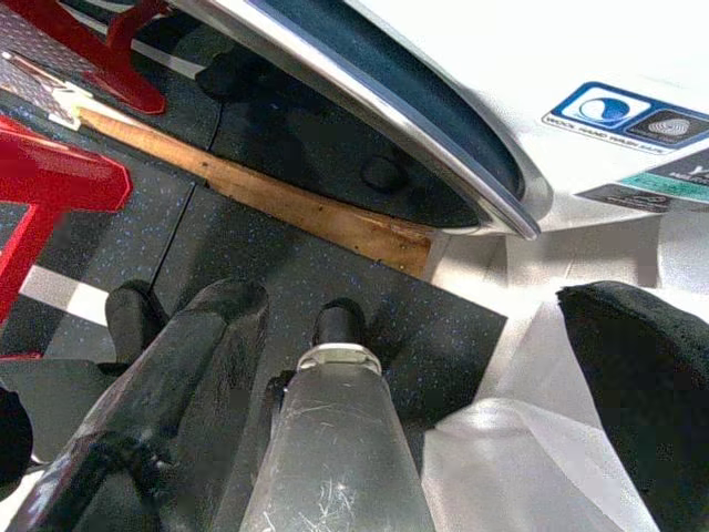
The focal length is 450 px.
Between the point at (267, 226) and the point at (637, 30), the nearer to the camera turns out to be the point at (637, 30).
